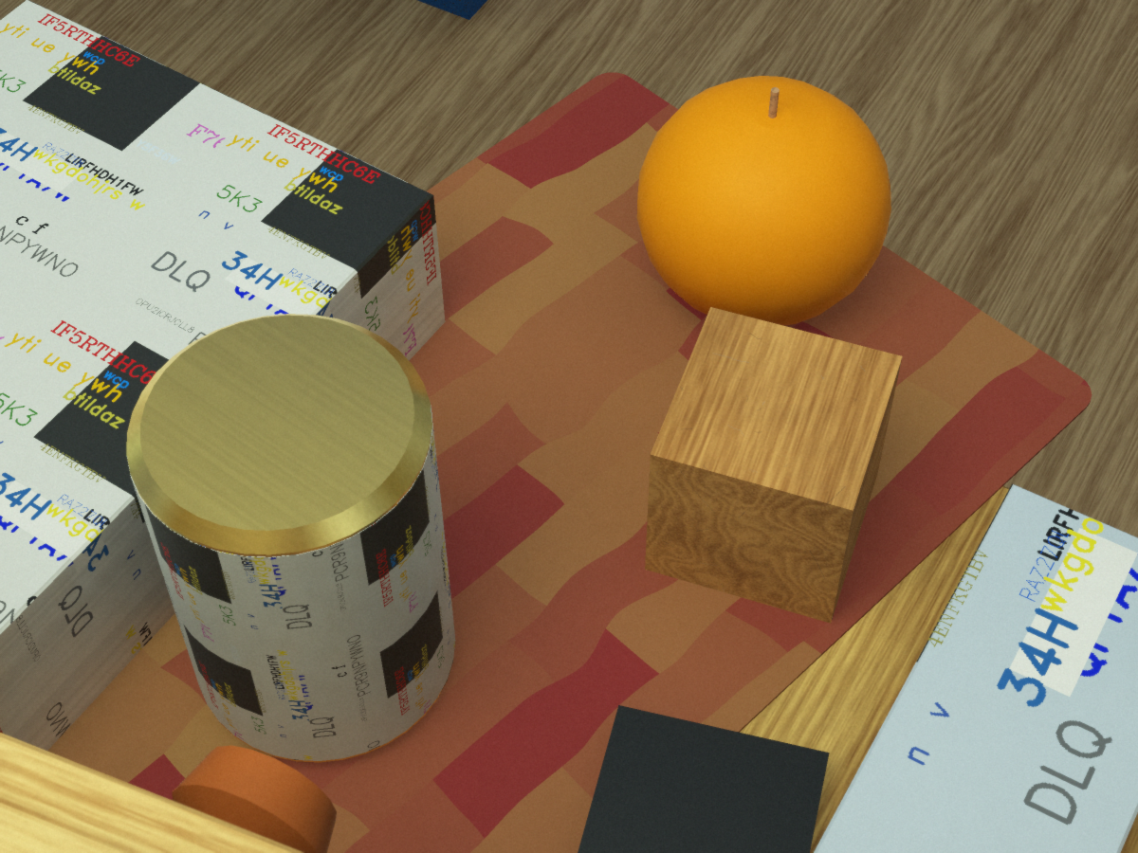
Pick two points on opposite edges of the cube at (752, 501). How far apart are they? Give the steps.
Real span ≈ 8.0 cm
Opposite edges: (726, 593), (802, 331)
Apparent span = √((802 − 726)² + (593 − 331)²) = 273 px
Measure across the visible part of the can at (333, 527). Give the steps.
Real span ≈ 7.2 cm
Opposite edges: (165, 582), (439, 493)
Apparent span = √((439 − 165)² + (582 − 493)²) = 288 px
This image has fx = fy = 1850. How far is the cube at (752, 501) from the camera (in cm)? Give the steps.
Distance = focal length × real span ÷ apparent span = 1850 × 8.0 ÷ 273 = 54.2 cm
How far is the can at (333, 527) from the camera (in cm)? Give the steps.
Distance = focal length × real span ÷ apparent span = 1850 × 7.2 ÷ 288 = 46.2 cm
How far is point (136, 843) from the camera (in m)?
0.246
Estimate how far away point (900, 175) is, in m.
1.632
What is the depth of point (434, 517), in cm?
46.7
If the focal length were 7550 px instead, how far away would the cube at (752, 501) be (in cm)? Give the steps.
Distance = focal length × real span ÷ apparent span = 7550 × 8.0 ÷ 273 = 221.2 cm
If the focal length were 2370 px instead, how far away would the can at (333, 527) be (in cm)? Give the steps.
Distance = focal length × real span ÷ apparent span = 2370 × 7.2 ÷ 288 = 59.2 cm
